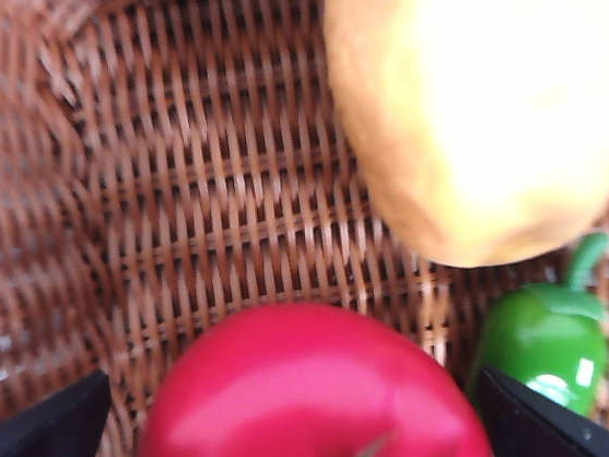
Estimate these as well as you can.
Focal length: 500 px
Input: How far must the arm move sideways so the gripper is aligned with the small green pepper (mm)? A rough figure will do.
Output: 62 millimetres right.
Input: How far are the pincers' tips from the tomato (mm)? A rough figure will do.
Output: 37 millimetres.
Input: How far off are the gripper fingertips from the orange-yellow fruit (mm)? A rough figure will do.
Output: 72 millimetres.
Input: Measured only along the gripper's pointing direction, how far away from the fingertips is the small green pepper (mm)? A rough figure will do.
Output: 6 millimetres.
